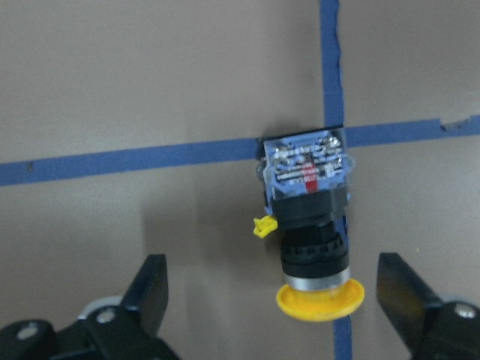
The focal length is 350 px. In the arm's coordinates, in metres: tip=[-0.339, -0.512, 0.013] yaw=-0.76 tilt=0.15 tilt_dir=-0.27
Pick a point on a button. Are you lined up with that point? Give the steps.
Button: pixel (307, 217)
Going straight down, the gripper lands at: (266, 253)
Gap right in the image ≈ 0.013 m
Gap up in the image ≈ 0.024 m
Image right, in the arm's axes = (cos(yaw), sin(yaw)) = (cos(-0.76), sin(-0.76)) = (0.725, -0.689)
Image up, in the arm's axes = (-sin(yaw), cos(yaw)) = (0.689, 0.725)
Move = gap right · image right + gap up · image up = 0.013 · (0.725, -0.689) + 0.024 · (0.689, 0.725) = (0.026, 0.008) m
Target = tip + move = (-0.339, -0.512) + (0.026, 0.008) = (-0.313, -0.504) m
Length of the move = √(0.026² + 0.008²) = 0.027 m
Lined up (within 0.02 m)? 0.027 ≥ 0.02, so no
